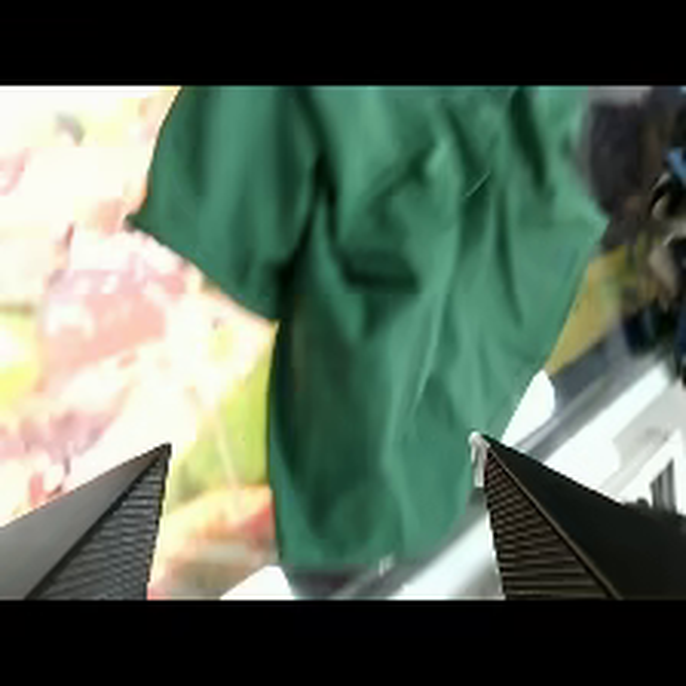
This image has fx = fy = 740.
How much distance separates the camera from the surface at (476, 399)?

59.5 cm

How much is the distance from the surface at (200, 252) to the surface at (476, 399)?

28.8 cm

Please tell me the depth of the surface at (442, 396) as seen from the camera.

56.1 cm

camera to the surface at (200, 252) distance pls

40.0 cm

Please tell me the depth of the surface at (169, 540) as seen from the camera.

42.2 cm

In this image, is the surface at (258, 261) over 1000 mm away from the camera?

no

